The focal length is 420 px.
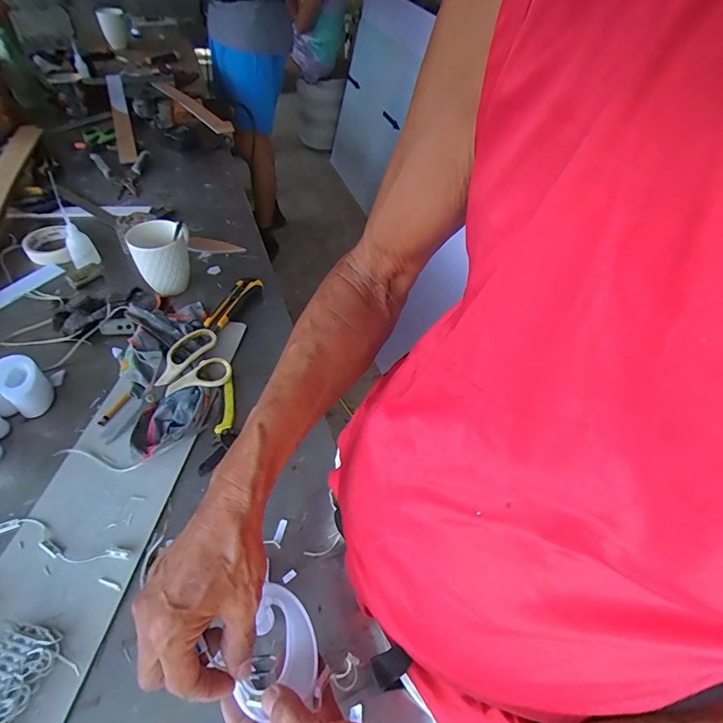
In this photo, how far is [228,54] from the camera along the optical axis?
167.4 cm

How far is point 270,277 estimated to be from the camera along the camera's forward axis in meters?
0.749

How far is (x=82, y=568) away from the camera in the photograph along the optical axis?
1.405ft

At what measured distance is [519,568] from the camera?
237 millimetres

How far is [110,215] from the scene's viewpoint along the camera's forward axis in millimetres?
852

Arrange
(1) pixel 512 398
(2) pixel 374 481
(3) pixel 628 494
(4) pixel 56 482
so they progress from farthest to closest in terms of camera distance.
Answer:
(4) pixel 56 482, (2) pixel 374 481, (1) pixel 512 398, (3) pixel 628 494

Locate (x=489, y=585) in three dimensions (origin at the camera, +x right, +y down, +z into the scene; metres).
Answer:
(0.073, 0.129, 0.243)

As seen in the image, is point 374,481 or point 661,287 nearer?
point 661,287

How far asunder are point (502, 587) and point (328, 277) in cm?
27.6

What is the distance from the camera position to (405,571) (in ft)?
0.899

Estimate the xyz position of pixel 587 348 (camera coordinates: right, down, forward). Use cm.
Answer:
(9.9, -0.6, 18.5)

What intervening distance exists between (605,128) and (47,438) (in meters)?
0.649

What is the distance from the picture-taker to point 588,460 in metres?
0.195

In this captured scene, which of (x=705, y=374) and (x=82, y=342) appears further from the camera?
(x=82, y=342)

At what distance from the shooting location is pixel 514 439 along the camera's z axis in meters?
0.225

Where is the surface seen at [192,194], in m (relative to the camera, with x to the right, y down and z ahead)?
(-0.384, -0.379, 0.960)

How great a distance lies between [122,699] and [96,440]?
0.278 metres

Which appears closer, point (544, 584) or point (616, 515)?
point (616, 515)

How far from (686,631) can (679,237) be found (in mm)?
187

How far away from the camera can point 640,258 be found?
0.515 ft

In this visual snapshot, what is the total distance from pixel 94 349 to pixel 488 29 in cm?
64.0

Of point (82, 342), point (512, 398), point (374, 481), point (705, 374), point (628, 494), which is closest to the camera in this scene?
point (705, 374)

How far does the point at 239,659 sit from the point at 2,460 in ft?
1.379
